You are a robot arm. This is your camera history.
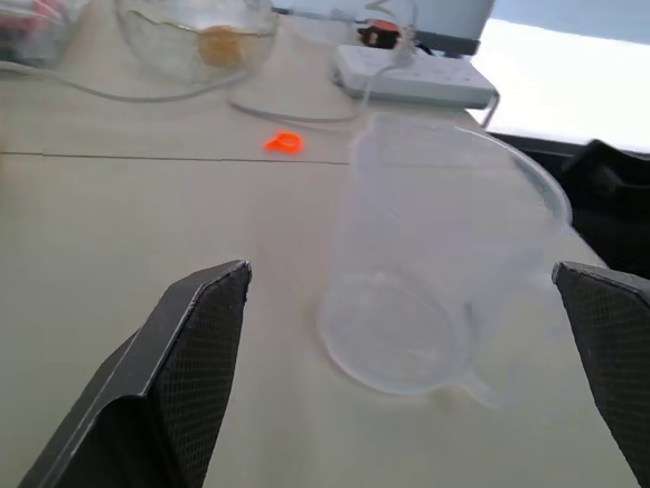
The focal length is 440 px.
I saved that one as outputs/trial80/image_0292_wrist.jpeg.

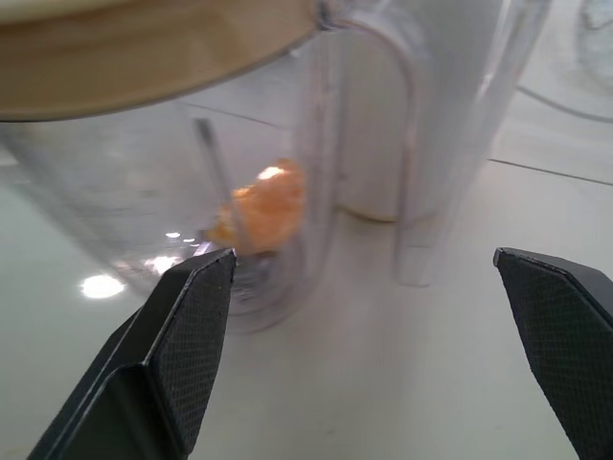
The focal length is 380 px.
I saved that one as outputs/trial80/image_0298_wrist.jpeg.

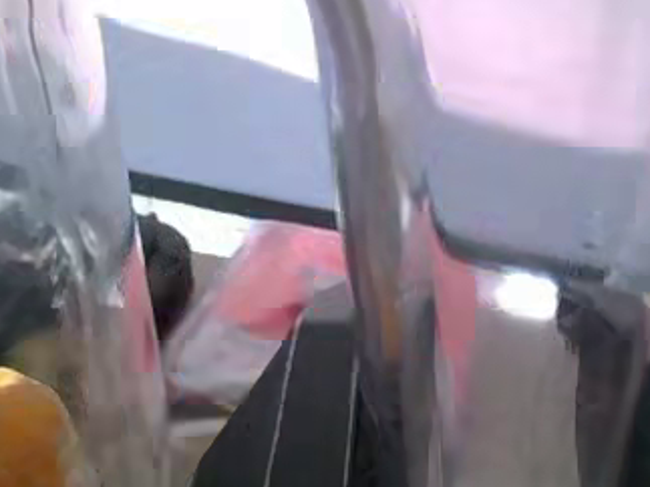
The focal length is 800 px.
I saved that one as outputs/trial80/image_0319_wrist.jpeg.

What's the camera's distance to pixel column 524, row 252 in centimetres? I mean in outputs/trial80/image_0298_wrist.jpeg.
9.5 centimeters

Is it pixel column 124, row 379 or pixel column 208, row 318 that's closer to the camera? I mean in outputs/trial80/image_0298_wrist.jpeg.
pixel column 124, row 379

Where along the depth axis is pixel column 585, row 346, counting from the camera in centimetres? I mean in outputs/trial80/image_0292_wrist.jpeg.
9.0 centimeters

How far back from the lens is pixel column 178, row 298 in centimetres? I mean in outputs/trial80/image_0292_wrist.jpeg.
7.5 centimeters

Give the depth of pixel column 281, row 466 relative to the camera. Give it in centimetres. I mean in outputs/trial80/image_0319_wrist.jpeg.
6.3 centimeters

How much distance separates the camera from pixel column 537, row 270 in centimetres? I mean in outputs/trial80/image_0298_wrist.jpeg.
8.2 centimeters

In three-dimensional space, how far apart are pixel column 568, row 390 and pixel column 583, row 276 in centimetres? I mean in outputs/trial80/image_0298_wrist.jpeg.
2.2 centimeters

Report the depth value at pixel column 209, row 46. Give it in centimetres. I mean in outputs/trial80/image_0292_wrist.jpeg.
44.2 centimeters

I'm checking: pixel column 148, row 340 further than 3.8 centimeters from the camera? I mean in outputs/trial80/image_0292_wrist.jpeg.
yes

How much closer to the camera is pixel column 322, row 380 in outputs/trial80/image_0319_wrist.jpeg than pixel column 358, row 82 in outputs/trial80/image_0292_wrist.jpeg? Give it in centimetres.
40.8 centimeters

